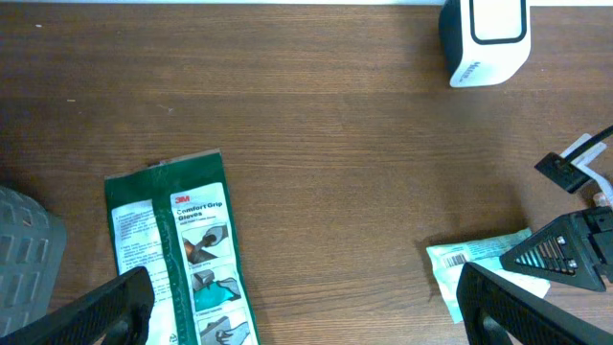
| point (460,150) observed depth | 0.410 m |
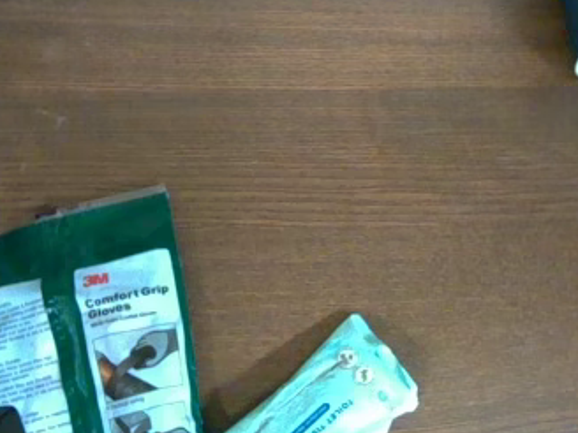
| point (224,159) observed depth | 0.402 m |
